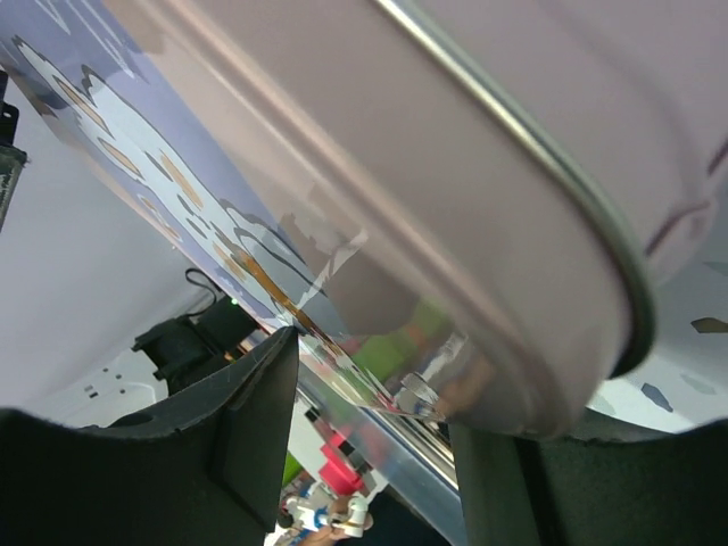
Of the pair the spot at (662, 365) and the spot at (129, 356), the one farther out is the spot at (129, 356).
As the crow flies, the spot at (168, 402) to the spot at (303, 440) is 116.4cm.
Out of the spot at (84, 256) and the spot at (303, 440), closest to the camera is the spot at (84, 256).
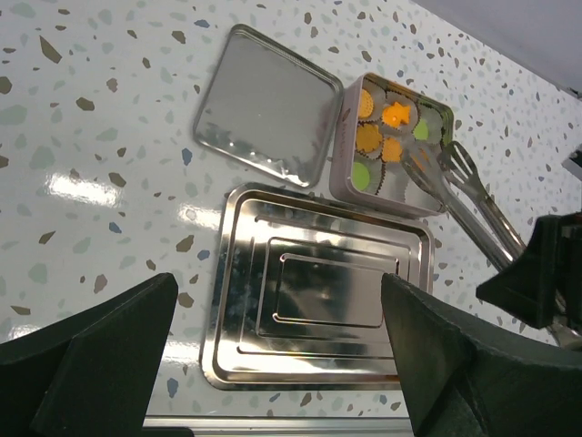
Of the pair the spot at (75, 370) and the spot at (448, 107), the one farther out is the spot at (448, 107).
As the crow flies, the spot at (334, 70) to the spot at (75, 370) is 55.0cm.
Out of the spot at (334, 70) and the spot at (134, 367), closest to the camera is the spot at (134, 367).
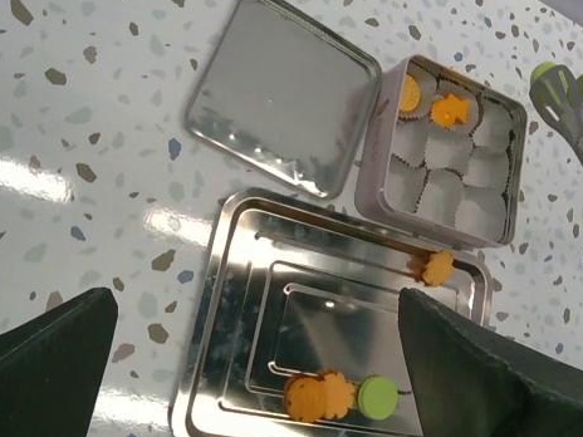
Of the pair the spot at (224, 107) and the spot at (23, 422), the one farther out is the spot at (224, 107).
As the crow flies, the spot at (23, 422) to the spot at (136, 131) is 39.9cm.
